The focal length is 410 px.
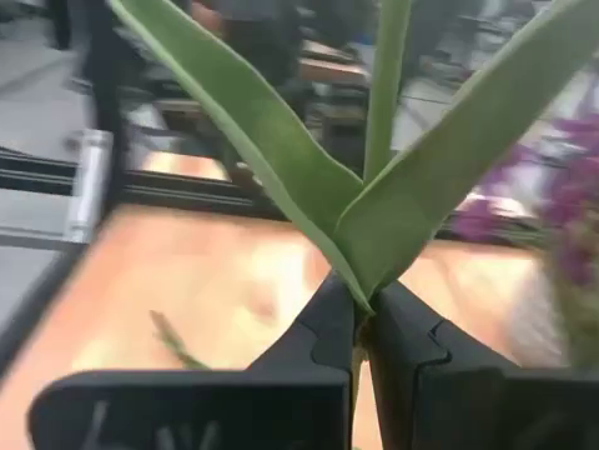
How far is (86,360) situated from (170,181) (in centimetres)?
31.7

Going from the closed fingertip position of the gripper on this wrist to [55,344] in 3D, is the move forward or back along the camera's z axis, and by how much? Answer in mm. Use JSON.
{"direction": "forward", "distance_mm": 273}

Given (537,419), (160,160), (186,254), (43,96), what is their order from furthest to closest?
(43,96)
(160,160)
(186,254)
(537,419)

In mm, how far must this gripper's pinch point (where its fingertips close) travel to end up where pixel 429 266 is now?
514

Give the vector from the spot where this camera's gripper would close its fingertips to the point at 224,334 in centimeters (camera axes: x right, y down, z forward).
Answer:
(-9.2, 9.6, 31.4)

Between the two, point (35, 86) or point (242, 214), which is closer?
point (242, 214)

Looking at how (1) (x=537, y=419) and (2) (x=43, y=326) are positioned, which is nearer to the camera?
(1) (x=537, y=419)

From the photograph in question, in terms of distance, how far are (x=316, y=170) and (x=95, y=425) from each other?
7.3 cm

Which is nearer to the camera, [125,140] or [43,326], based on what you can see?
[43,326]

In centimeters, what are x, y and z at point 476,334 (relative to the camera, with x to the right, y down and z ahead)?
(21.6, 13.3, 48.5)

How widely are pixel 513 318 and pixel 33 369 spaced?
50.4 cm

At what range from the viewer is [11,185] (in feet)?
1.880

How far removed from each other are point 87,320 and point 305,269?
0.257m

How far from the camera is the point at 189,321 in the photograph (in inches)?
16.91

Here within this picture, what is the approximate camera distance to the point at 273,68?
0.313m

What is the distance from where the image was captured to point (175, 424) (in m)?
0.034

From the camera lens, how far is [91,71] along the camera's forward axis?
0.493m

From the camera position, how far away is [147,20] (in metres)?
0.091

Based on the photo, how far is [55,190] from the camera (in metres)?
0.579

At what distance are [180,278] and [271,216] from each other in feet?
0.607

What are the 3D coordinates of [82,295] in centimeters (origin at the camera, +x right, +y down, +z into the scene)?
(-23.2, 7.5, 43.7)

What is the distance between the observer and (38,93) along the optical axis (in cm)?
286.7

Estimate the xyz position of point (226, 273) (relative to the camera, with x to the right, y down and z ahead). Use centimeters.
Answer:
(-9.0, 5.9, 50.3)

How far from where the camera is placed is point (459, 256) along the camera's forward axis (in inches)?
24.47

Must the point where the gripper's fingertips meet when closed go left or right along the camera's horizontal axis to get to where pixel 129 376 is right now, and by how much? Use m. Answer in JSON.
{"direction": "left", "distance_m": 0.028}

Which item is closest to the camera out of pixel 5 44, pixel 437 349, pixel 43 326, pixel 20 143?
pixel 437 349

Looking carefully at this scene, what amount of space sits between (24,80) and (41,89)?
0.218 meters
